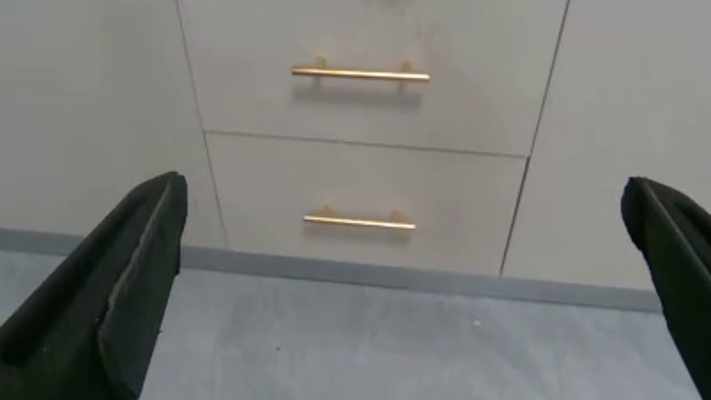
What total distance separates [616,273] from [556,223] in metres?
0.150

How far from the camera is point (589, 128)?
696 millimetres

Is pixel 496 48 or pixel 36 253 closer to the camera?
pixel 496 48

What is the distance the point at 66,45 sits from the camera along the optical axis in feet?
2.276

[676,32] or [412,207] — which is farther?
[412,207]

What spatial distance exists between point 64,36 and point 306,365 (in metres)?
0.530

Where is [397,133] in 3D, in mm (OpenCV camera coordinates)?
(52, -84, 730)

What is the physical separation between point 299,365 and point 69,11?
1.776 feet

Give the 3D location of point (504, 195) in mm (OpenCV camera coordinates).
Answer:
(204, -6, 785)

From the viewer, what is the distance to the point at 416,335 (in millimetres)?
859

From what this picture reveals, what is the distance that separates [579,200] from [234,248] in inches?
20.70

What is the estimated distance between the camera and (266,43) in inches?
26.01

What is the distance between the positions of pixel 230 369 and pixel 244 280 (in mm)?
156

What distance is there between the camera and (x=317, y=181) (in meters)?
0.800

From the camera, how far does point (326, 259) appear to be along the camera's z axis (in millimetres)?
921

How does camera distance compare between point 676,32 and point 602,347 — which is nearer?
point 676,32

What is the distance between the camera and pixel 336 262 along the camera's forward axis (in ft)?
3.032

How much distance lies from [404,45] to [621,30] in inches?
9.14

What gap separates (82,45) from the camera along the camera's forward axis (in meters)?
0.690

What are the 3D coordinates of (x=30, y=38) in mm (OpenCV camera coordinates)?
(-388, -193, 694)

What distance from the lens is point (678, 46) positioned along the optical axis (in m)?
0.614
